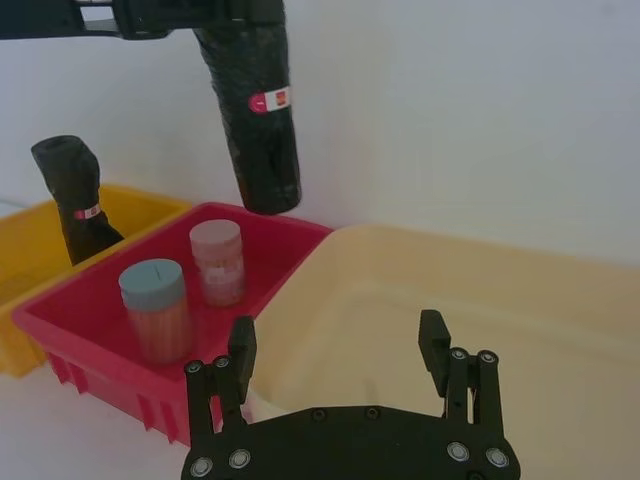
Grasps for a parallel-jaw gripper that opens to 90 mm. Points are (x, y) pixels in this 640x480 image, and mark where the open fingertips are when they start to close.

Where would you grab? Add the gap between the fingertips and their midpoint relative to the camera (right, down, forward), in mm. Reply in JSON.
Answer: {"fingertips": [[113, 316], [199, 292]], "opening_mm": 71, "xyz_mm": [-139, 55, 336]}

